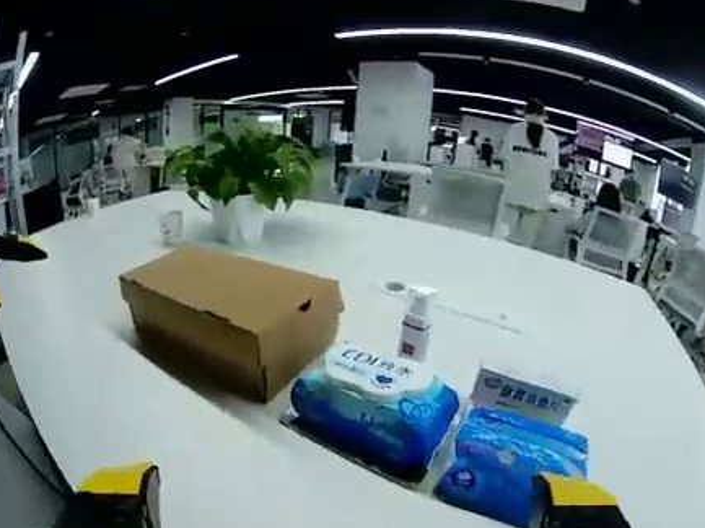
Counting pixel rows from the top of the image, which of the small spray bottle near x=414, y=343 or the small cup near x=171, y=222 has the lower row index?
the small cup
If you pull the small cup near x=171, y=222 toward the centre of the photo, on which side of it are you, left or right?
right
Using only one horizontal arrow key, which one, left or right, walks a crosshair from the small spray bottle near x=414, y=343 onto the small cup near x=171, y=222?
left
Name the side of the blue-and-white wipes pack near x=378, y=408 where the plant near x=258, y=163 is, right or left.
left
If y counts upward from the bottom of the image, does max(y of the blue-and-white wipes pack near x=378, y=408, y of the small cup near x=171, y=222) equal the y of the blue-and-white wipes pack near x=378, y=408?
no
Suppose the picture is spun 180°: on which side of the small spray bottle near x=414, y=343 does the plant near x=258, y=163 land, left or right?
right
